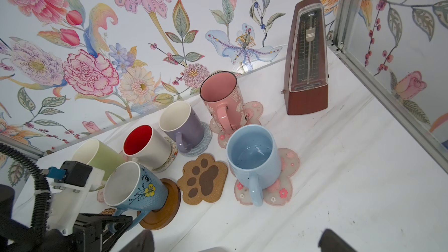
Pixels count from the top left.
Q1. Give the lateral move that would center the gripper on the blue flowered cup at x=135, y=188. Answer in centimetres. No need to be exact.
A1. 17cm left

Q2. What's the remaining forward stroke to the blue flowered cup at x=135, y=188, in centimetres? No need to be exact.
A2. 17cm

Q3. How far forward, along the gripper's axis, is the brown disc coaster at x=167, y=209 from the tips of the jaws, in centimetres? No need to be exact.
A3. 22cm

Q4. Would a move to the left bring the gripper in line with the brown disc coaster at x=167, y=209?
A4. yes

